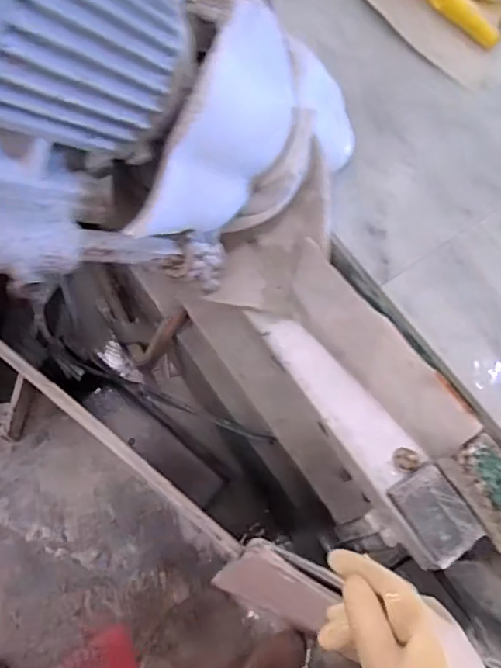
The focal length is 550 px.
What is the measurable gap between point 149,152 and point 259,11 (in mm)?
137

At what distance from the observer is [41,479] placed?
3.622 ft

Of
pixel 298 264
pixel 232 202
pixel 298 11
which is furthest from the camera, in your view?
pixel 298 11

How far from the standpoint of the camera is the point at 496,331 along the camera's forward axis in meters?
0.535

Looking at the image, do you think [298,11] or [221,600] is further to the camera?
[221,600]

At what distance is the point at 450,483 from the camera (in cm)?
52.9

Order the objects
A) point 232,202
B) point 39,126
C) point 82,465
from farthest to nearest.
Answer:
point 82,465 > point 232,202 > point 39,126

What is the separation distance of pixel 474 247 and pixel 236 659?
0.897 meters

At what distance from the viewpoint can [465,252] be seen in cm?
56.2

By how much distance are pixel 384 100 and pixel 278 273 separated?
0.237m

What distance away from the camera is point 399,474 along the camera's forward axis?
538 mm

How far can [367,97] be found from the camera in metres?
0.629

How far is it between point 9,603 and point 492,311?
96.7cm

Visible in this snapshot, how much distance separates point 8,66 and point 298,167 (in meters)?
0.281

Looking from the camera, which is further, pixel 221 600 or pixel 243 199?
pixel 221 600

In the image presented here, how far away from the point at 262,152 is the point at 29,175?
7.93 inches

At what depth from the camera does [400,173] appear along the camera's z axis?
1.930 feet

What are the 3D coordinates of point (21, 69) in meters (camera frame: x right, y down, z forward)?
(-0.129, -0.149, 0.309)

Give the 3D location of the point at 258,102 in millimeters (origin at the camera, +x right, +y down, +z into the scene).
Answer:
(7, -187, 444)

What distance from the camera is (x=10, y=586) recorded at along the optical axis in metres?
1.006

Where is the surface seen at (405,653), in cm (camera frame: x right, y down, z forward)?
(10.6, 21.7, 37.2)

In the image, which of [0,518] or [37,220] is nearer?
[37,220]

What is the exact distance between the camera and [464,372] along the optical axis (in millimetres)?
516
